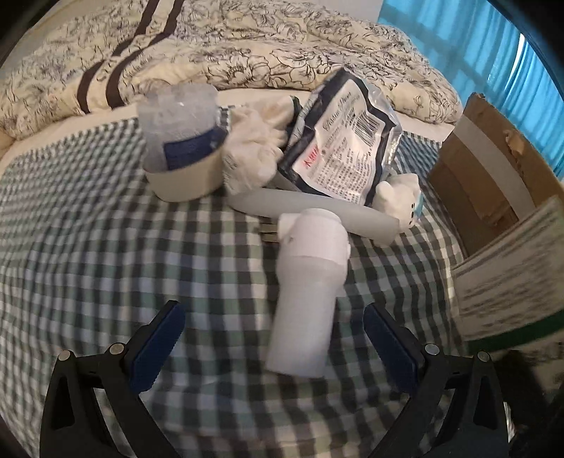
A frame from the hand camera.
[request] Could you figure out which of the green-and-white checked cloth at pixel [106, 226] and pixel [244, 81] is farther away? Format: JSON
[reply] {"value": "pixel [244, 81]"}
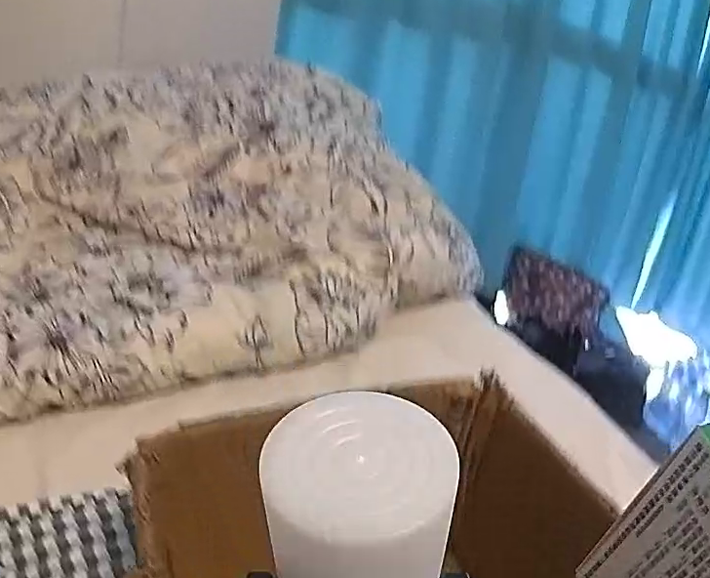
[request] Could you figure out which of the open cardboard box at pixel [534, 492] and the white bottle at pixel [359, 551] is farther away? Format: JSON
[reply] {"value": "open cardboard box"}
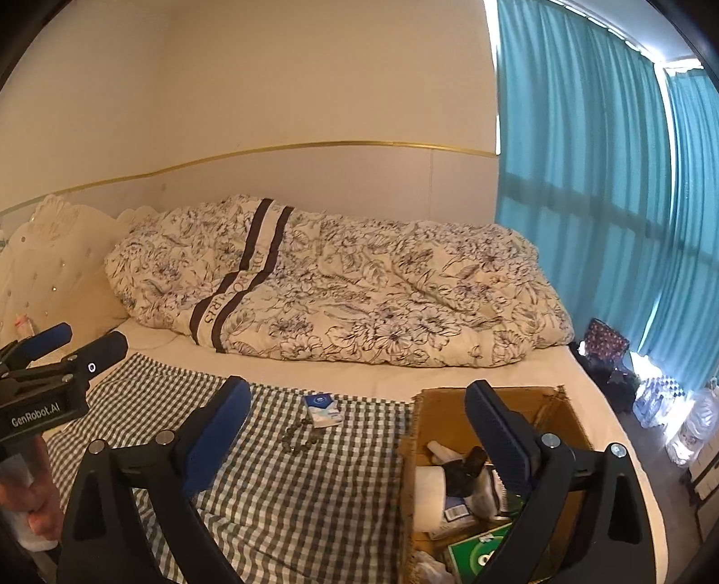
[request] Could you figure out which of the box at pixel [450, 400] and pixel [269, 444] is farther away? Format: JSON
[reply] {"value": "pixel [269, 444]"}
